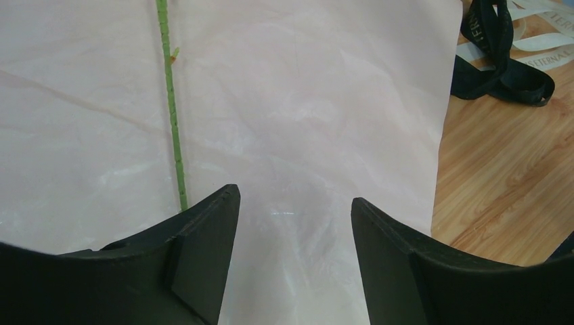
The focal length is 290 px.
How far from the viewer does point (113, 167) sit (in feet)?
0.691

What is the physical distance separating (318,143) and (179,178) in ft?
0.386

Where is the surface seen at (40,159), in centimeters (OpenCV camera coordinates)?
(-17.5, -0.4, 20.1)

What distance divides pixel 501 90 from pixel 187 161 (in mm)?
340

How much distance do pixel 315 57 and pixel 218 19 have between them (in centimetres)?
9.7

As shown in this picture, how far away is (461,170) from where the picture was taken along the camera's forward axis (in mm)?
286

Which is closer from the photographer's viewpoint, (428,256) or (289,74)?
(428,256)

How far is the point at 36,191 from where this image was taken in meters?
0.195

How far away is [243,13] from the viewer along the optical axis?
0.278 m

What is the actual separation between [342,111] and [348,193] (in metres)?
0.077

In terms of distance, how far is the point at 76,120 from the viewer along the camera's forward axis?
214 mm

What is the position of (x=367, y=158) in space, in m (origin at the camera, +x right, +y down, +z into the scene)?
(0.067, -0.007, 0.263)

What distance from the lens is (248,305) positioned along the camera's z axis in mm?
205

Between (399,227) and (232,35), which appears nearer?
(399,227)

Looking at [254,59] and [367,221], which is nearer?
[367,221]

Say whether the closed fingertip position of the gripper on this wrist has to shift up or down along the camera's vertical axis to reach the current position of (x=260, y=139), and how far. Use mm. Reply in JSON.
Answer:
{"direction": "up", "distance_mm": 40}

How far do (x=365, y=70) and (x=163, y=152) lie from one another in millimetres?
204

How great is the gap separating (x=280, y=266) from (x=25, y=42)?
0.850 ft

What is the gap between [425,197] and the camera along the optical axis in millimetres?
265

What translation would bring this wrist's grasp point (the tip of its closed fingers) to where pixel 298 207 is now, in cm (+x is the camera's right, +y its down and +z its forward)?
(0.5, 1.5, 8.5)

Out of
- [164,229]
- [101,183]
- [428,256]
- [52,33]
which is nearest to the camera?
[428,256]

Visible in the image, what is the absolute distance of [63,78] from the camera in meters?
0.221

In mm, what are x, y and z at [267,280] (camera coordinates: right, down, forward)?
(-18, 84, 213)

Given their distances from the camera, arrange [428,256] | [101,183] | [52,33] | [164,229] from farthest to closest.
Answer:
[52,33]
[101,183]
[164,229]
[428,256]

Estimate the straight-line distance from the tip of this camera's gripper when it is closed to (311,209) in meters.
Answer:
0.090

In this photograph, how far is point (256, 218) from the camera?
0.224m

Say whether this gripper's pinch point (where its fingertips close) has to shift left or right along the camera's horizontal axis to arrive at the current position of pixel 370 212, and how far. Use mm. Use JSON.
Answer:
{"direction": "right", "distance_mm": 31}
